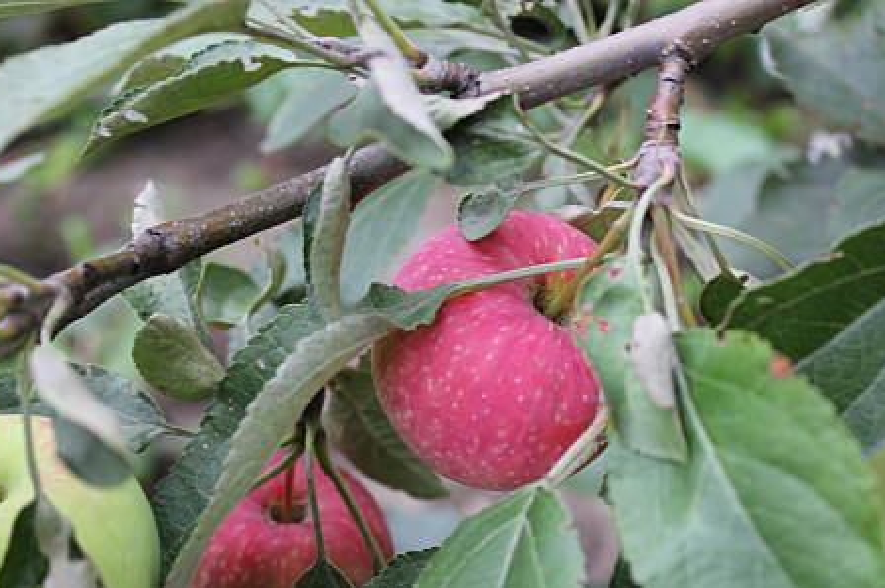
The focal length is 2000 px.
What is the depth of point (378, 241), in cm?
47.9
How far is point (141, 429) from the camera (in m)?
0.49
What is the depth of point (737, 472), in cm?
37.1
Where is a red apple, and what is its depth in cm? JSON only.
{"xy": [488, 360], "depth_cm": 42.4}
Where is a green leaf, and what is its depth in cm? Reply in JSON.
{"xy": [763, 531], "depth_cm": 36.4}
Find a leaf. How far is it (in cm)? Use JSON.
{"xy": [257, 437], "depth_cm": 41.0}
